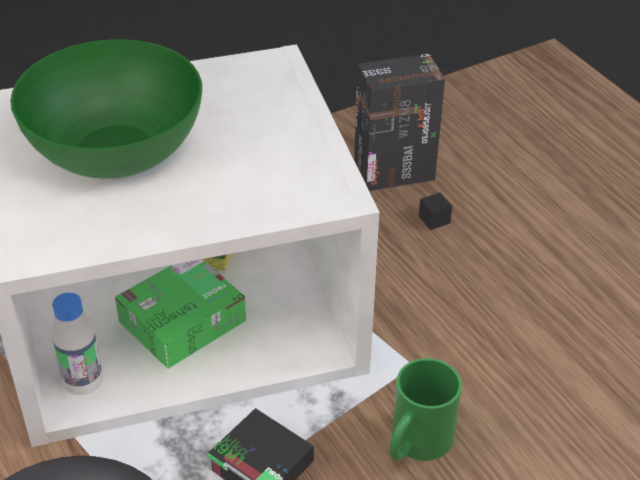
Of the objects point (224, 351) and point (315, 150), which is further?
point (224, 351)

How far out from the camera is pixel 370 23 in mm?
3370

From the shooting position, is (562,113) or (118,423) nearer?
(118,423)

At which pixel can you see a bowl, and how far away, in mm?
(108,106), 1220 mm

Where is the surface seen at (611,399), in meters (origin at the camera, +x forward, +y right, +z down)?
(1.259, 0.328, 0.179)

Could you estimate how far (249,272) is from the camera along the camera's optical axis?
1.377 metres

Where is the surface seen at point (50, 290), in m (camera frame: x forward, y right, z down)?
(1.352, -0.326, 0.061)

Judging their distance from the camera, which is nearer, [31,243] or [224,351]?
[31,243]

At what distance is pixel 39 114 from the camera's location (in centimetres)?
117.2

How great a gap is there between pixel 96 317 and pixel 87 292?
4.5 cm

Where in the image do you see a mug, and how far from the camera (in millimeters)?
(422, 422), 1152 millimeters

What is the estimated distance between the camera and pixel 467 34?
3.329 meters

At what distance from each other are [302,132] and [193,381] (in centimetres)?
30.3

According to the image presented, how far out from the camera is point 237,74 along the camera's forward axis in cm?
129.2

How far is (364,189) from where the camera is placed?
1.142 m

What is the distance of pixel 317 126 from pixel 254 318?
0.820 ft

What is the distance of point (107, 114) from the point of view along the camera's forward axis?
3.996 feet

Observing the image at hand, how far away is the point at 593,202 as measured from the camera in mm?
1508

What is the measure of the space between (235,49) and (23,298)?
2105 mm
